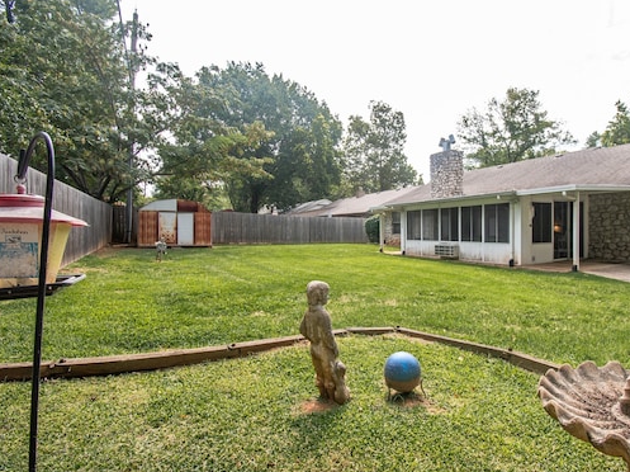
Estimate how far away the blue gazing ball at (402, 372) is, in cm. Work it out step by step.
Opposite edges: (402, 351), (402, 393)
Actual size ~ 30.5 cm
Size in pixels = 393 - 351 = 42 px
Focal length ~ 380 px
Depth = focal length * actual size / size in pixels = 380 * 30.5 / 42 = 276.0 cm
